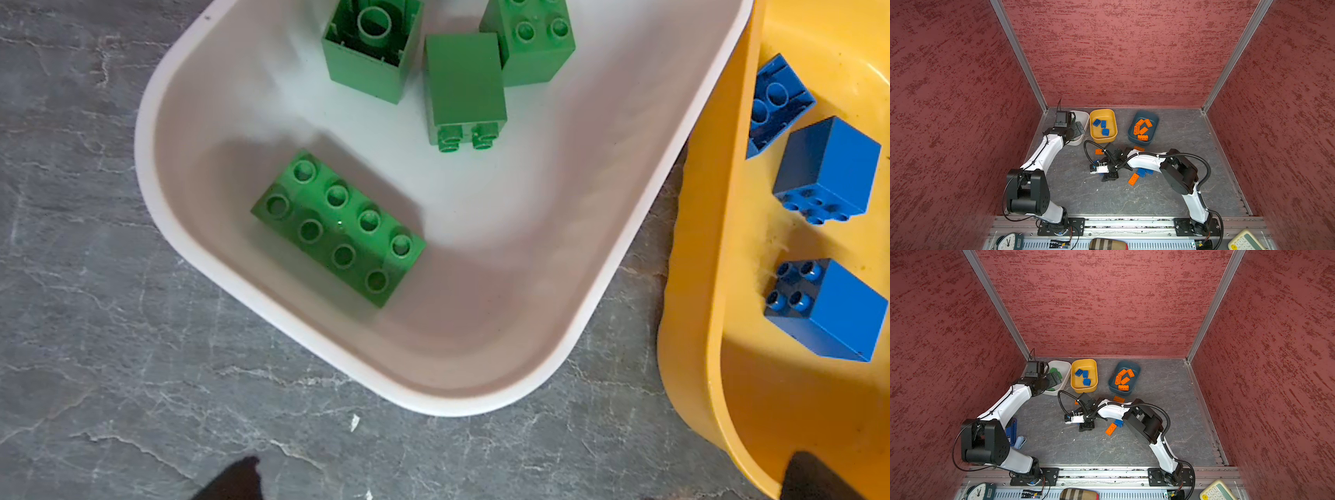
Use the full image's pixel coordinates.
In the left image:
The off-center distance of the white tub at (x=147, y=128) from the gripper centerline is 11.6cm left.
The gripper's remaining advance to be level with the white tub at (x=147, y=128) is 9.5cm.
